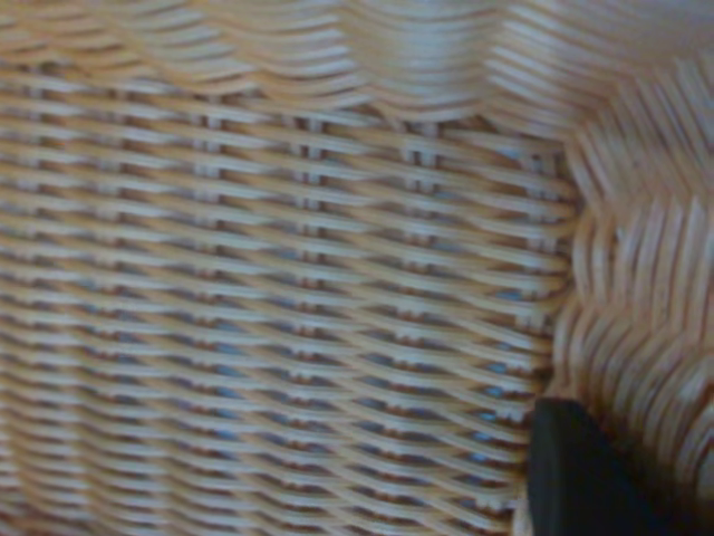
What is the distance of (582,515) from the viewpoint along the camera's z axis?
87mm

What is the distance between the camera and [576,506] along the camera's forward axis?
0.089 metres

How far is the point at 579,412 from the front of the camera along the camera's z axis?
11.3cm
